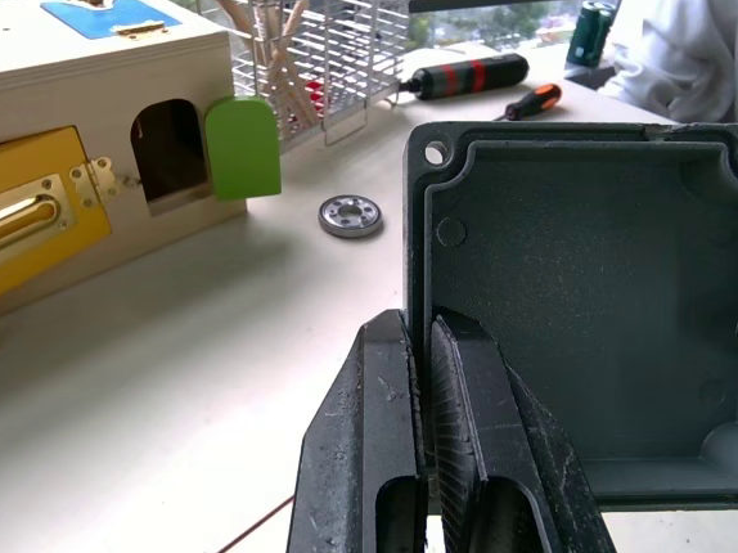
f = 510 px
Depth to the spot at (x=558, y=473), please. In centimetres, please. No need to be exact. Format: JSON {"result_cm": 6}
Which of the spot at (x=133, y=549) or the spot at (x=256, y=386) is the shorter distance from the camera? Format: JSON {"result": "spot at (x=133, y=549)"}
What distance separates the spot at (x=484, y=512) from the camera (centimetres)? No need to be exact. Format: JSON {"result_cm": 6}
